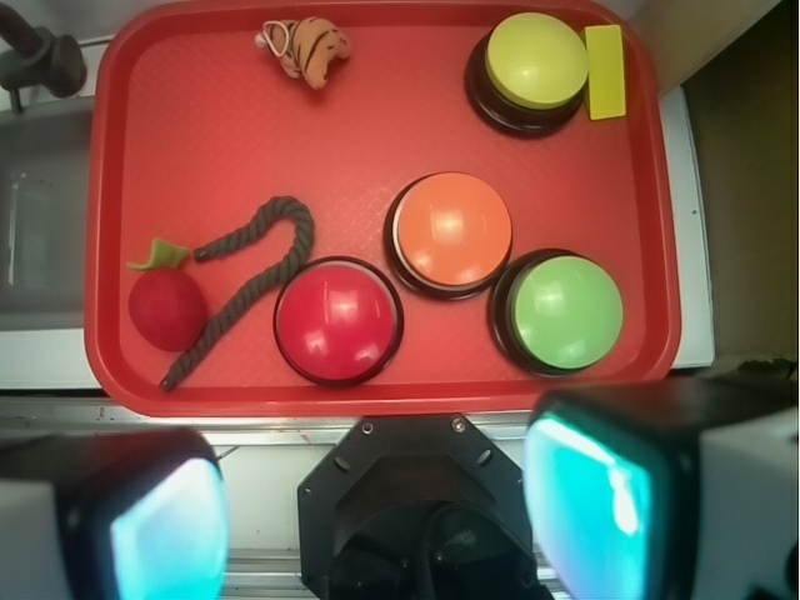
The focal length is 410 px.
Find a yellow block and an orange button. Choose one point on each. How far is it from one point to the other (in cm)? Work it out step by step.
Yellow block: pixel (605, 70), depth ≈ 29.2 cm
Orange button: pixel (450, 229), depth ≈ 25.6 cm
Gap in the image plane ≈ 17.9 cm
Depth gap = 29.2 − 25.6 = 3.6 cm
Distance = √(gap in the image plane² + depth gap²) = √(17.9² + 3.6²) = 18.3 cm
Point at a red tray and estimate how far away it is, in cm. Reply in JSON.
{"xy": [188, 151], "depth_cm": 28.8}
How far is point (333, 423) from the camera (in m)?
0.278
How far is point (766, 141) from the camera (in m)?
0.241
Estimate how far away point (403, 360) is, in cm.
28.6
